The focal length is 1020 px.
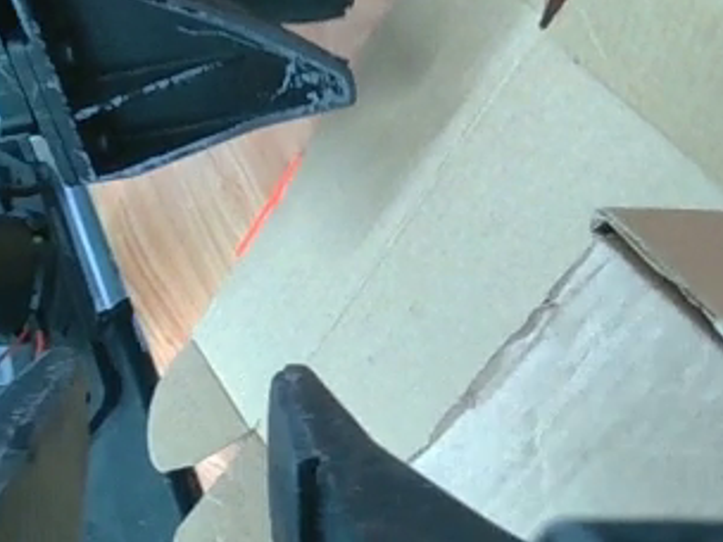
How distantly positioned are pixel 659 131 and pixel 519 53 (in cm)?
5.3

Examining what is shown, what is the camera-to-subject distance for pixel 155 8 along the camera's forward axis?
0.27 meters

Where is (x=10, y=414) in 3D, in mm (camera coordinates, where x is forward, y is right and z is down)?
(113, -40, 16)

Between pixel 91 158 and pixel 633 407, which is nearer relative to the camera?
pixel 633 407

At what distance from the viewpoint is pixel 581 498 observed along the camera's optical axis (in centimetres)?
17.5

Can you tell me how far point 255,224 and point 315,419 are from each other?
0.27 meters

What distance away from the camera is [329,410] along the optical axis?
0.391ft

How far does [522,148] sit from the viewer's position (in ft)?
1.01

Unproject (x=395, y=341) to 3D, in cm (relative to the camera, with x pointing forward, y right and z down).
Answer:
(33.7, 1.0, 2.3)

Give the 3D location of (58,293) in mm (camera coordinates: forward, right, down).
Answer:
(490, -150, 11)

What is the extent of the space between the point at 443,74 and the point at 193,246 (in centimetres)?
14.6

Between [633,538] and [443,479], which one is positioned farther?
[443,479]

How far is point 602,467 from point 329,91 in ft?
0.49

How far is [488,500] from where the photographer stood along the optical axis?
0.18 m

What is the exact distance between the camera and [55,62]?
0.871 ft

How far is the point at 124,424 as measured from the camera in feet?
1.49

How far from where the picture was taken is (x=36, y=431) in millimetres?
112

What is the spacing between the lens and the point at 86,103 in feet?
0.91

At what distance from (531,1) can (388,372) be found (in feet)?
0.40

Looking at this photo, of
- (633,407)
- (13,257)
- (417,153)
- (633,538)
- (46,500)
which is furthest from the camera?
(13,257)

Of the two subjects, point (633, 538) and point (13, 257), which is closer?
point (633, 538)

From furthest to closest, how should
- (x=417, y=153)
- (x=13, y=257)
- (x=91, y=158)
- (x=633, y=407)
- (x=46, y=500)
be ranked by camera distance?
(x=13, y=257), (x=417, y=153), (x=91, y=158), (x=633, y=407), (x=46, y=500)

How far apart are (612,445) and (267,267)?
0.22m
